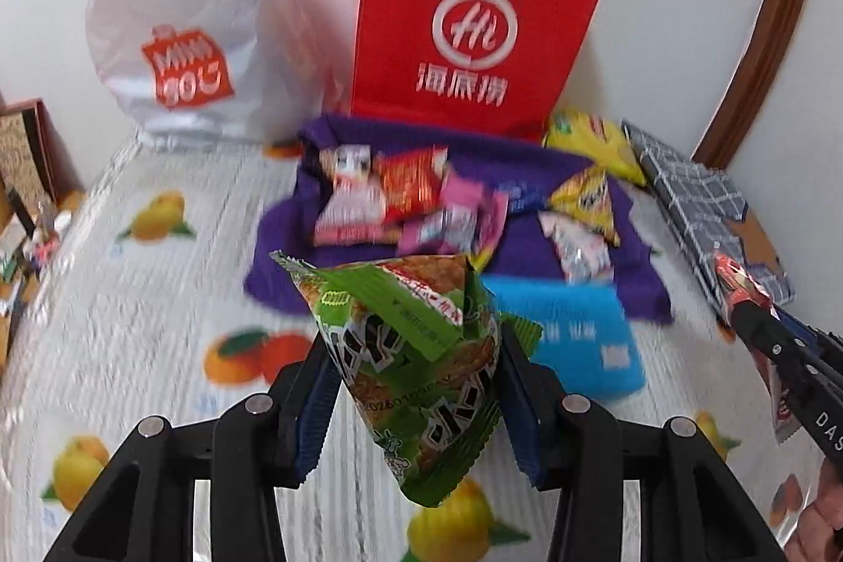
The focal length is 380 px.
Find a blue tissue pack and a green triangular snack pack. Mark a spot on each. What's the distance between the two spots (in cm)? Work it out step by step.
Blue tissue pack: at (587, 342), depth ≈ 21.5 cm
Green triangular snack pack: at (410, 329), depth ≈ 8.3 cm
Offset in the image plane ≈ 12.0 cm
Depth offset = 21.5 − 8.3 = 13.2 cm
Straight-line distance = √(offset in the image plane² + depth offset²) = √(12.0² + 13.2²) = 17.8 cm
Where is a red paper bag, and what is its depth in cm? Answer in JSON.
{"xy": [475, 16], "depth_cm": 31.5}
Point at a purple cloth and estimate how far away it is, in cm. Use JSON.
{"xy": [481, 157], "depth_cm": 41.8}
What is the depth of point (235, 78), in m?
0.302
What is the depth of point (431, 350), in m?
0.081
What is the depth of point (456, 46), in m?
0.340
